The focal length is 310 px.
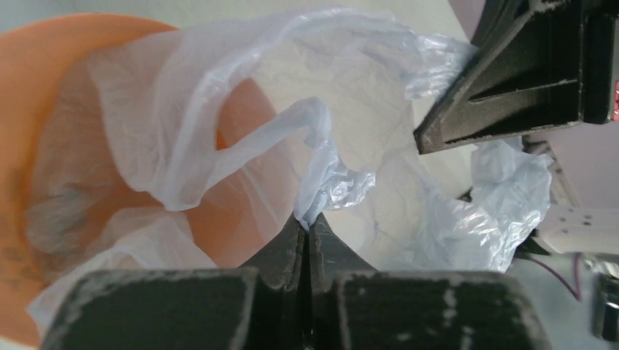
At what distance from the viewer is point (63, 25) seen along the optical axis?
225mm

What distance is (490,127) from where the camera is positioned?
6.84 inches

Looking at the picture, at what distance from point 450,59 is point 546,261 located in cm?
73.2

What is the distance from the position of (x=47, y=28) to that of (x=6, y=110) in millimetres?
72

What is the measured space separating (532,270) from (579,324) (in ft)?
0.597

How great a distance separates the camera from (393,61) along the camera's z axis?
0.169 meters

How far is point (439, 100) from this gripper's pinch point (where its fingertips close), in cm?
9.7

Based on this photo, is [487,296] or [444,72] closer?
[487,296]

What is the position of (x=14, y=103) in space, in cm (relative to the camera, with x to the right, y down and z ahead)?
(-22.8, -5.6, 23.9)

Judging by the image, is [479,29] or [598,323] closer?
[479,29]

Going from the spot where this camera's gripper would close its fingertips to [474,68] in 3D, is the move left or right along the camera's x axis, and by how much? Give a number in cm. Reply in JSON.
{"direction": "right", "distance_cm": 8.6}

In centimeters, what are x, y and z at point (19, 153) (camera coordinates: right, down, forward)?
(-24.3, -1.9, 25.9)

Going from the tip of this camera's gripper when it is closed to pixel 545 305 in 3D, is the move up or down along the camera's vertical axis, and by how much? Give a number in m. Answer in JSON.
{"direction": "down", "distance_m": 0.262}

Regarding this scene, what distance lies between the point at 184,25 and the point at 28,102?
290 mm

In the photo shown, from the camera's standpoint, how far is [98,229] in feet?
0.946

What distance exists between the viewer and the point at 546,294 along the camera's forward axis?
0.675 metres

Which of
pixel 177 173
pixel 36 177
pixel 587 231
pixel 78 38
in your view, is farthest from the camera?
pixel 587 231

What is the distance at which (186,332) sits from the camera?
0.098 feet

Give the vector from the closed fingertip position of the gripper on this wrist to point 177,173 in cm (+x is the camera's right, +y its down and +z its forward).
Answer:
(-8.2, -1.9, 4.5)

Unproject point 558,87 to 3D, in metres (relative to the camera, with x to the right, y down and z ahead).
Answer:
(0.130, -0.046, 0.163)

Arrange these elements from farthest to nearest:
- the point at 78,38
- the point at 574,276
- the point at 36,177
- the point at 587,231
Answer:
the point at 574,276
the point at 587,231
the point at 36,177
the point at 78,38

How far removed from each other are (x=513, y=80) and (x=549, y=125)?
0.032m

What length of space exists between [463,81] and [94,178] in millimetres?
316

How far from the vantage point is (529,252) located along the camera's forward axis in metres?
0.498

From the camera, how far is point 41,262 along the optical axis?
267mm

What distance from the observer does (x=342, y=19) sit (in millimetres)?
160

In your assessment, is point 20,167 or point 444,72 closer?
point 444,72
